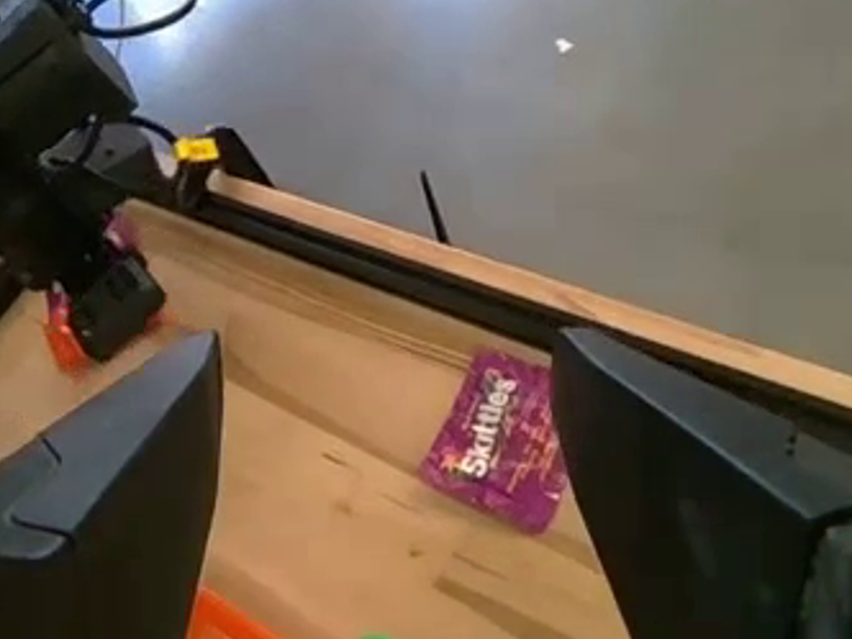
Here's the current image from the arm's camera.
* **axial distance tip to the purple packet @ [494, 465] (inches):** 10.6
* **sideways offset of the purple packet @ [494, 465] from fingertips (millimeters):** right: 76
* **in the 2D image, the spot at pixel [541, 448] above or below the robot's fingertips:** below
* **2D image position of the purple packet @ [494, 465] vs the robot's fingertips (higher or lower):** lower
